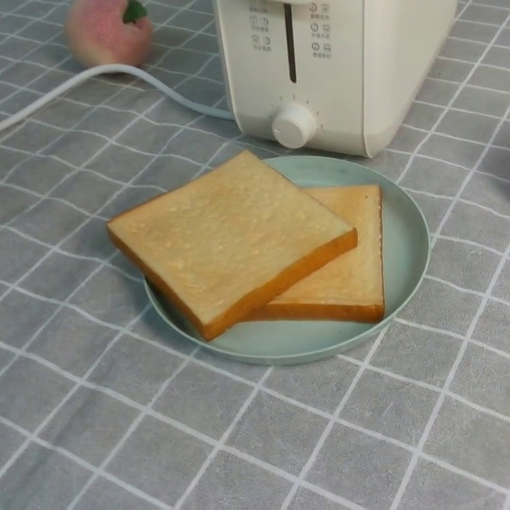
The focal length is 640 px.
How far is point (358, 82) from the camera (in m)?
0.431
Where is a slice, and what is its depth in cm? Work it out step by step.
Position in the image: (230, 238)
Opposite edges: (154, 284), (300, 189)
Apparent size = √((300 - 154)² + (284 - 189)²) = 174 px
True size ≈ 11.4 cm
Distance from the camera = focal length × true size / apparent size = 640 × 11.4 / 174 = 41.9 cm
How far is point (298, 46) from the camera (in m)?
0.429
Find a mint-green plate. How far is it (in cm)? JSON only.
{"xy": [283, 342], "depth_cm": 38.1}
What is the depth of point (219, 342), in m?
0.385
